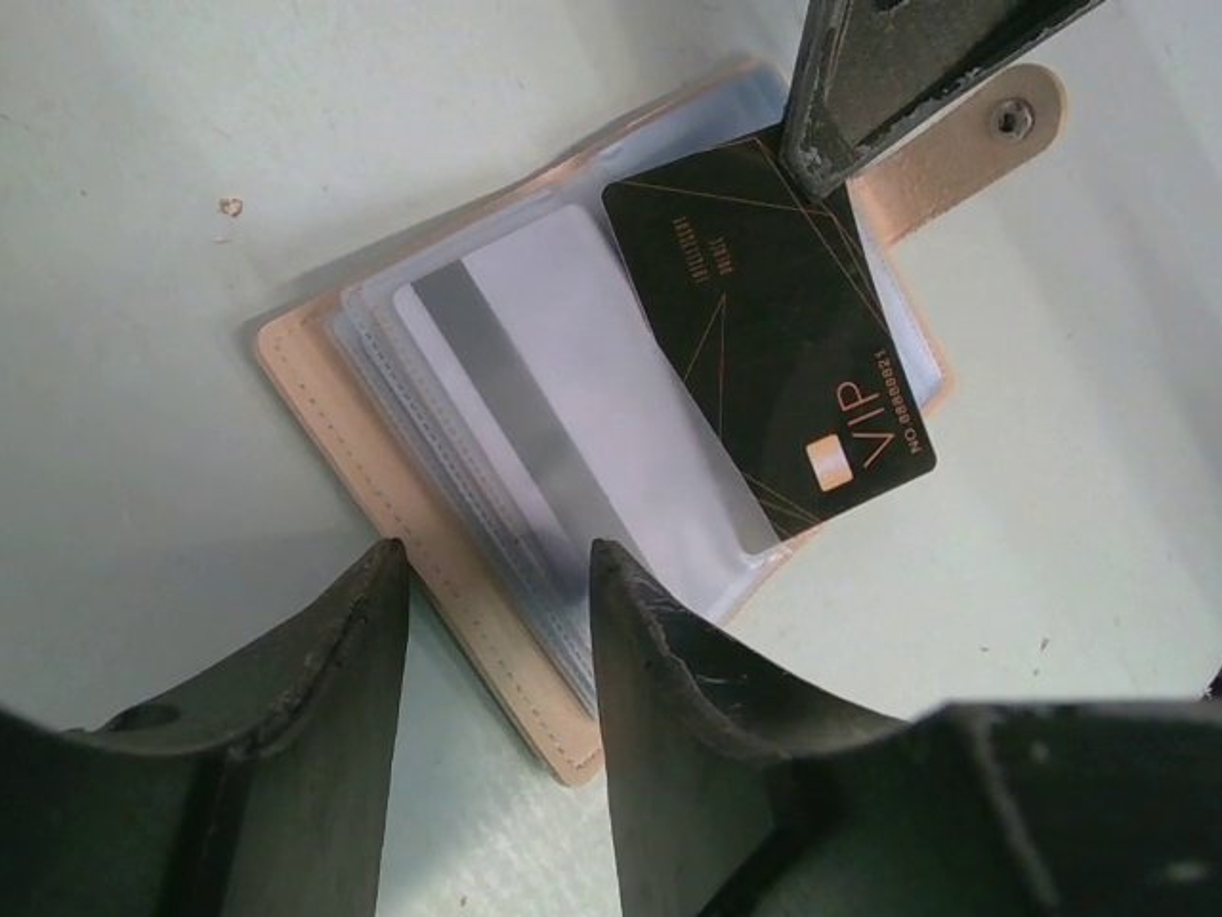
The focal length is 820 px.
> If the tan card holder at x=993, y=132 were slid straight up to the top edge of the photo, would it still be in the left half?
No.
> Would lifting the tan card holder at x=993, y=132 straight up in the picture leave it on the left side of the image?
No.
